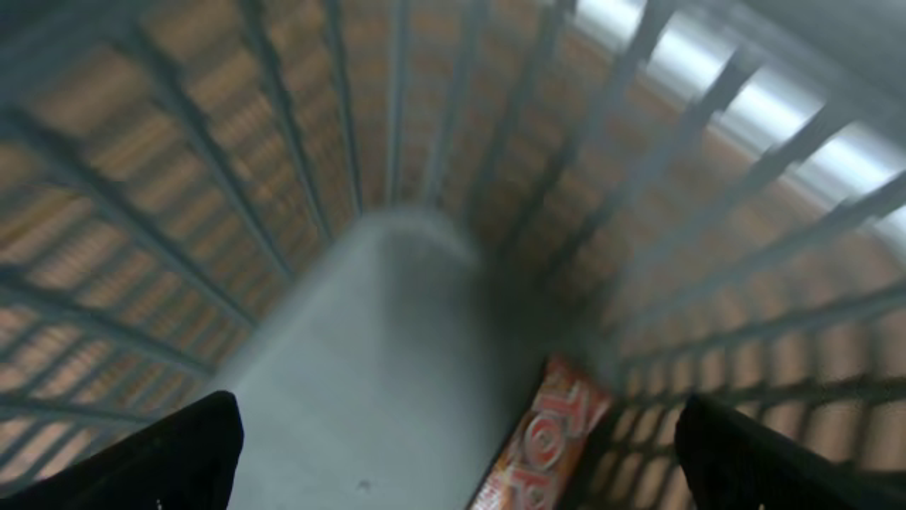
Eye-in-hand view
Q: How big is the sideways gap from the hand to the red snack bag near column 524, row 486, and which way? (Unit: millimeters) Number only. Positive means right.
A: 43
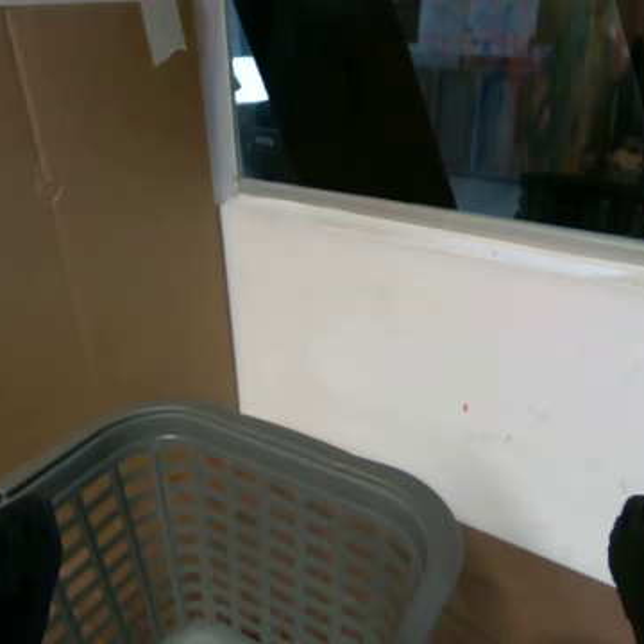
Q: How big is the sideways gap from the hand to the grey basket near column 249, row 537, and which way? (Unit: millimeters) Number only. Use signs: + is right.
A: -70
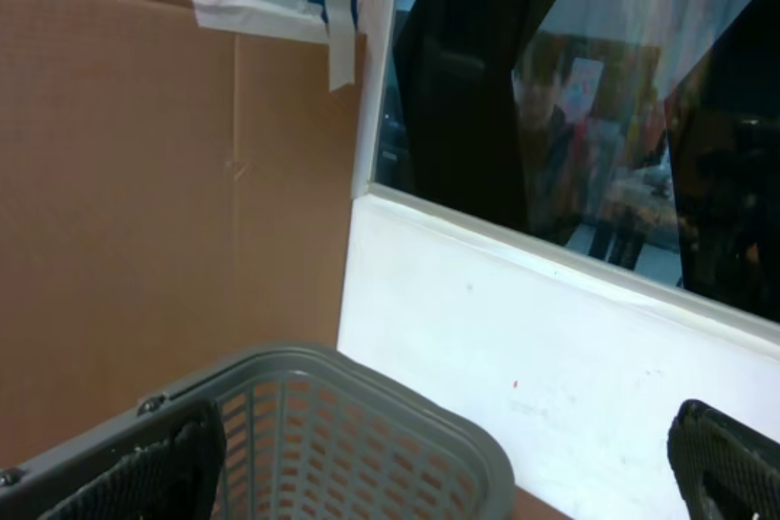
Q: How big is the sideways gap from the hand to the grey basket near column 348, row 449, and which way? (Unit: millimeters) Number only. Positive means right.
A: -101
